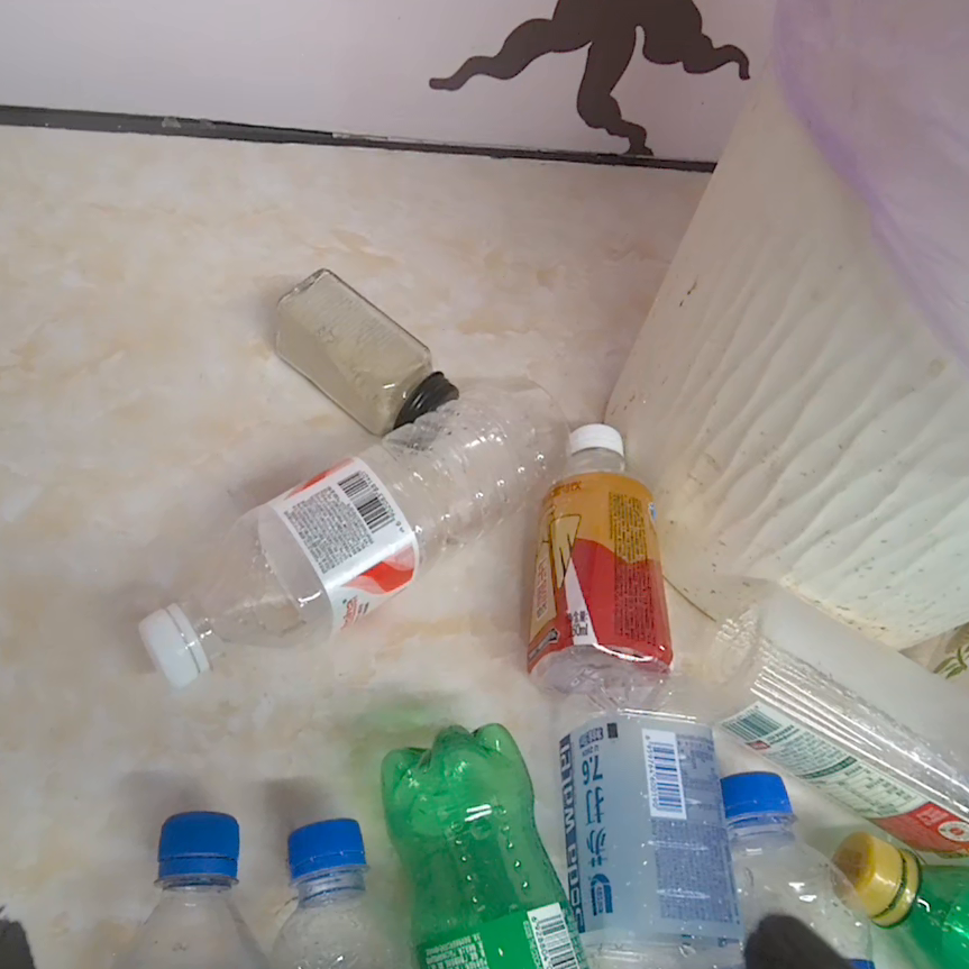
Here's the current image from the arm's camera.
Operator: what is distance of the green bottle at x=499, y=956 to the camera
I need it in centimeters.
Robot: 25.9 centimeters
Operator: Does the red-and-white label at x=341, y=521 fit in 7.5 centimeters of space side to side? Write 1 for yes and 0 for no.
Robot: 1
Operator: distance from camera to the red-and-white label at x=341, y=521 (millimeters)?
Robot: 326 millimeters
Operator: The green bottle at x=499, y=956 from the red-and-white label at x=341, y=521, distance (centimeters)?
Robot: 16.7 centimeters
